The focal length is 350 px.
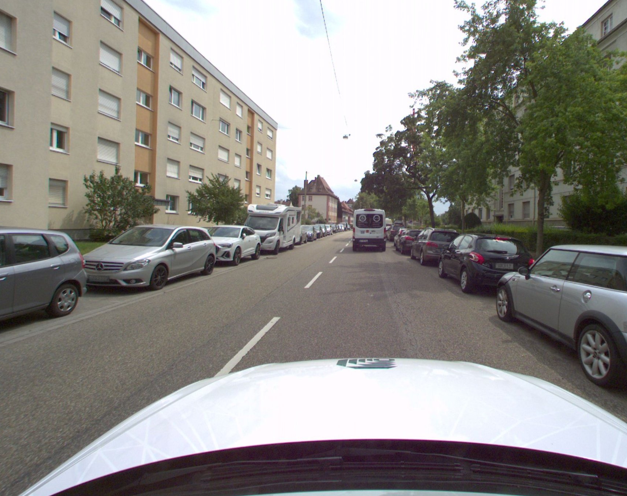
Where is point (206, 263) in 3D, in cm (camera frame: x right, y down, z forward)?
(-328, 46, 1191)

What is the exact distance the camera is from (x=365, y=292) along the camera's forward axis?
8.11 metres

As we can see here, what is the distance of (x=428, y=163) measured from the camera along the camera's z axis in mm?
27395

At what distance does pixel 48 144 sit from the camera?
16.2m

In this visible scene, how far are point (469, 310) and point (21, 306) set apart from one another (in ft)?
23.9

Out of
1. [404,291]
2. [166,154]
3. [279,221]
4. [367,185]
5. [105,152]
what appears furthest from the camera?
[367,185]

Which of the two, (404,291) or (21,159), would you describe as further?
(21,159)

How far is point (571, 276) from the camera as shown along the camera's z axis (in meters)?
4.05

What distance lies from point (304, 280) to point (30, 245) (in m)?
5.83

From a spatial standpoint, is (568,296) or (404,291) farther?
(404,291)

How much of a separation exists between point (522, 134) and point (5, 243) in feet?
43.7

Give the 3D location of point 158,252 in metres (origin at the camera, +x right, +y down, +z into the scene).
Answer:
(-3.74, 0.08, 9.47)

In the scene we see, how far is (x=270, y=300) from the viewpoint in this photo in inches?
303

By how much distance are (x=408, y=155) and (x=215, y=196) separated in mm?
20087

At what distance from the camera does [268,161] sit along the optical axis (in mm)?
49788

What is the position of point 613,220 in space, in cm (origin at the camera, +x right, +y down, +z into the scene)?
(1359, -119, 1429)

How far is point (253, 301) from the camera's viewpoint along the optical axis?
25.0 feet

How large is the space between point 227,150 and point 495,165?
3038 centimetres

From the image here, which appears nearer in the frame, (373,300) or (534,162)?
(373,300)

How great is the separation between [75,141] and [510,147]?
2197cm

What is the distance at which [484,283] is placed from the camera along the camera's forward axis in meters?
7.86

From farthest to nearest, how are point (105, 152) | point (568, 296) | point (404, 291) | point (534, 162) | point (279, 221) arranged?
point (105, 152)
point (279, 221)
point (534, 162)
point (404, 291)
point (568, 296)

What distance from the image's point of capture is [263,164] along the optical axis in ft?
157
